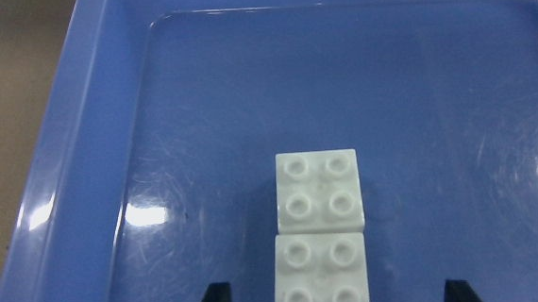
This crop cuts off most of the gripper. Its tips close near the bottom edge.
1. To center the tray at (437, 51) on the gripper's axis, what sideways and vertical motion is required? [cm]
right 5.7 and up 9.6
2. How far is the tray in front of your fingers, counting only the gripper's forward direction? [cm] Number only.
7.9
